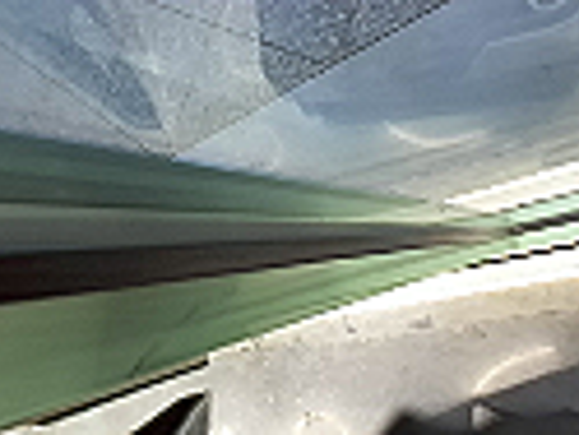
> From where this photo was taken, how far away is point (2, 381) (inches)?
About 4.5 inches
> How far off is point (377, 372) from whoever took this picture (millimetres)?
About 1130 millimetres
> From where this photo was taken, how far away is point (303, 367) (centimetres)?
About 126.7 centimetres
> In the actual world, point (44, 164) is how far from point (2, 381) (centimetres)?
About 6.8 centimetres
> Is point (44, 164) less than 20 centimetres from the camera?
Yes
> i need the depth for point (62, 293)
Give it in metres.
About 0.114 metres
